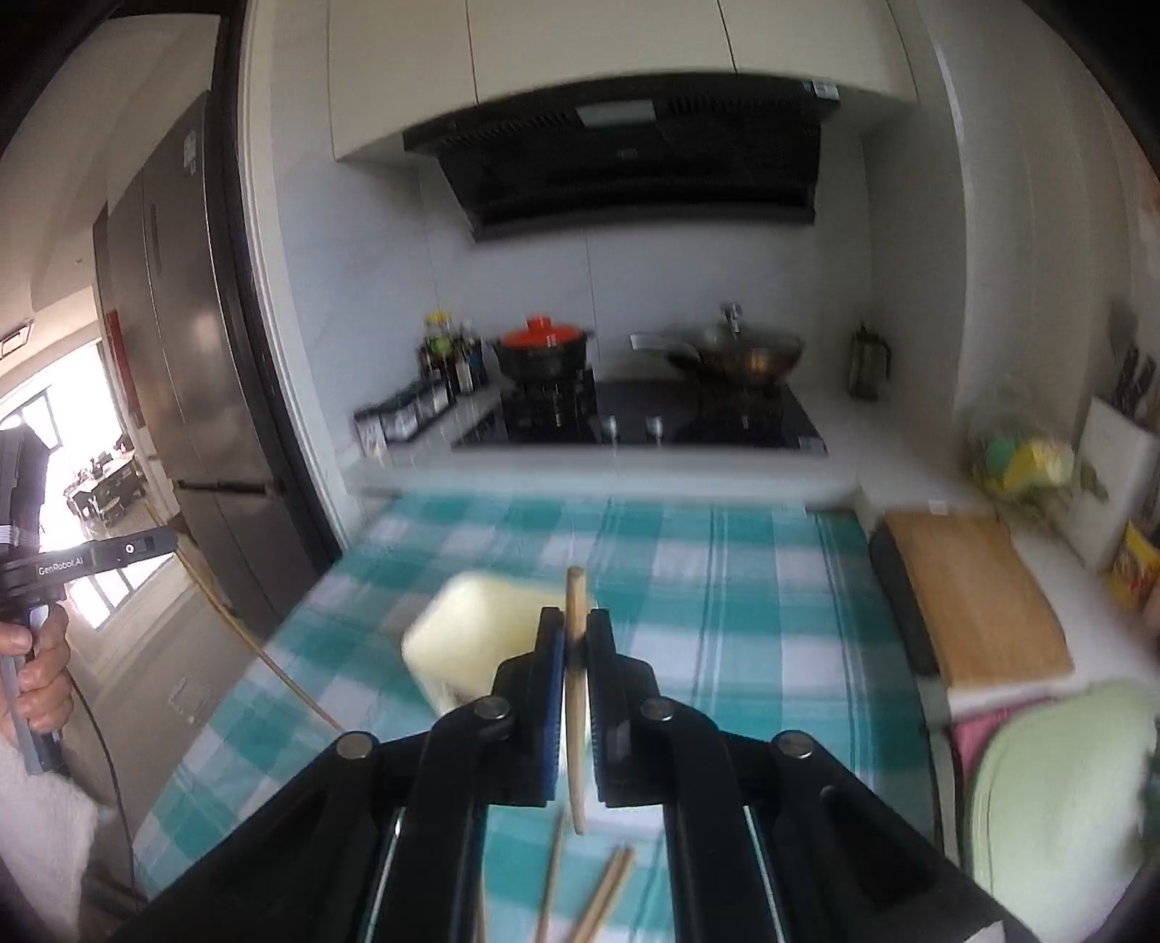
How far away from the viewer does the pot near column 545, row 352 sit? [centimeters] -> ~92.1 cm
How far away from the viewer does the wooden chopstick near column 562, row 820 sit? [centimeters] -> ~33.3 cm
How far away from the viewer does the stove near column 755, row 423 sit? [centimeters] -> ~85.6 cm
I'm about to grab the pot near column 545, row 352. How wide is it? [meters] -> ~0.206 m
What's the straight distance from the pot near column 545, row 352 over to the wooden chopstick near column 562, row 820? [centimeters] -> ~85.0 cm
